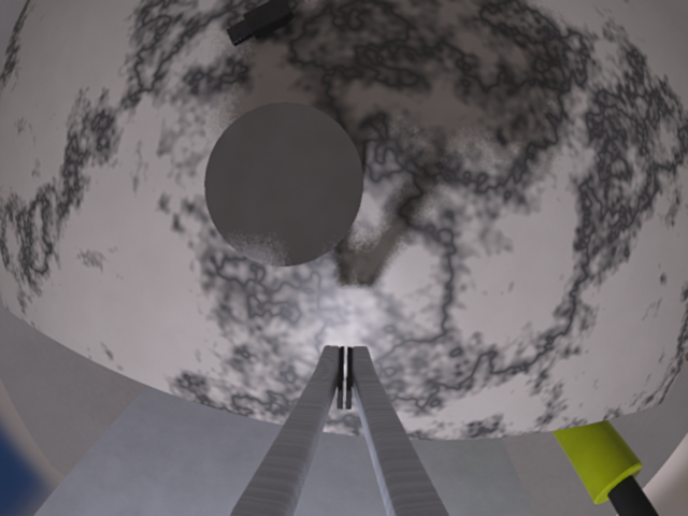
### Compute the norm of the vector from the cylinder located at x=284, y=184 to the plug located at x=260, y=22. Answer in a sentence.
The cylinder located at x=284, y=184 and the plug located at x=260, y=22 sit about 11.0 cm from each other.

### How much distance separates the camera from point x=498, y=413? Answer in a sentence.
From the lens, point x=498, y=413 is about 17.5 cm away.

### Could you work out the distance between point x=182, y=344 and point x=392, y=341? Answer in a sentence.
The vector from point x=182, y=344 to point x=392, y=341 has a length of 14.0 cm.

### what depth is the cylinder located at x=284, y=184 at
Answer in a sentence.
The cylinder located at x=284, y=184 lies at roughly 8.0 cm from the camera.

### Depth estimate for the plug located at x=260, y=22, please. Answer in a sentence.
The camera sees the plug located at x=260, y=22 at a depth of 11.4 cm.

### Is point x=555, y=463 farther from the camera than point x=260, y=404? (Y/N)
Y

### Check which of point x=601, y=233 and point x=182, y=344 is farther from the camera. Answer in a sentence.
Between point x=601, y=233 and point x=182, y=344, the greater distance from the camera belongs to point x=182, y=344.

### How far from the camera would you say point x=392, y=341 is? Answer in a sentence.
The estimated depth of point x=392, y=341 from the camera is 16.4 cm.

